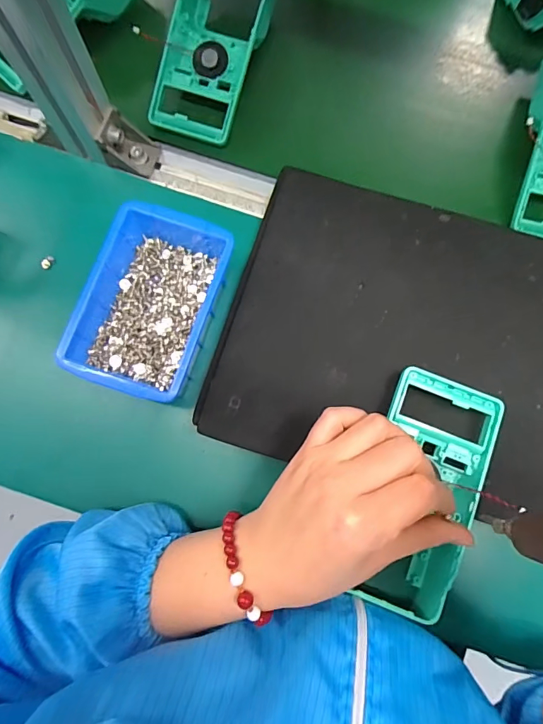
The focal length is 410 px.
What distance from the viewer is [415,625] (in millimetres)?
284

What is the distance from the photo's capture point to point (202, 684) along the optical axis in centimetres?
21.6

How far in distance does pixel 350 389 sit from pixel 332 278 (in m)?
0.096

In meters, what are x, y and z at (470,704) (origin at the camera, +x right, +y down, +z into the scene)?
(0.117, 0.202, 0.240)

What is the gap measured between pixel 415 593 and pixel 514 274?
0.280m

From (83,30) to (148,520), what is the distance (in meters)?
0.485

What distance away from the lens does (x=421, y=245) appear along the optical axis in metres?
0.354

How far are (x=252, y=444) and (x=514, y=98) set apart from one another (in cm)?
44.7

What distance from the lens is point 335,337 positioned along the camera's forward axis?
0.339m

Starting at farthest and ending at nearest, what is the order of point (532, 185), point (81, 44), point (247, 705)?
point (532, 185), point (81, 44), point (247, 705)

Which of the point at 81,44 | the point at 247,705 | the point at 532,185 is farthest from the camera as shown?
the point at 532,185

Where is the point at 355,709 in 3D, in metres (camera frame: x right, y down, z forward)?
(0.046, 0.191, 0.224)

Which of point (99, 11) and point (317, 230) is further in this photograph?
point (99, 11)

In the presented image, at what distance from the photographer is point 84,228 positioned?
40.7 centimetres

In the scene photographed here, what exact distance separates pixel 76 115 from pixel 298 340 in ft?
0.847

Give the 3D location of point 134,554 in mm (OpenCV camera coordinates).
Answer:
(-89, 125, 263)

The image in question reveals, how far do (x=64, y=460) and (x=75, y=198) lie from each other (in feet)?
0.847

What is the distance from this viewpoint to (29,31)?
0.862 ft

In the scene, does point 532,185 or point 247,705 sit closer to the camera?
point 247,705

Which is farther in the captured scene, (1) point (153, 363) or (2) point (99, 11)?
(2) point (99, 11)

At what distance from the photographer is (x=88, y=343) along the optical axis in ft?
1.087

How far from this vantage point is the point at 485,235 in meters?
0.357

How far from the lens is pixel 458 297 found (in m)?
0.349
